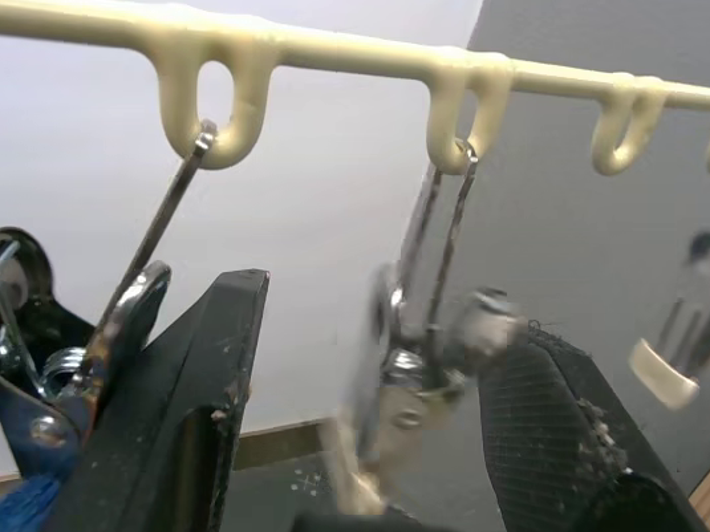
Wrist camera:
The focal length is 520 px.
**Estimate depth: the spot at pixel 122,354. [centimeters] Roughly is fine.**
7 cm

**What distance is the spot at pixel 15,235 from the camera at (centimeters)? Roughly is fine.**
8 cm

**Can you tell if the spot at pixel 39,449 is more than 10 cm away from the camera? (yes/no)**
no

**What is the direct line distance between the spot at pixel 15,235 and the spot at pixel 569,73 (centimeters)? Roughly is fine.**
13 cm

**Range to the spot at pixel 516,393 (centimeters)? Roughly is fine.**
8 cm

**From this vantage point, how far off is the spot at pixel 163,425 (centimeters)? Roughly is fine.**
6 cm

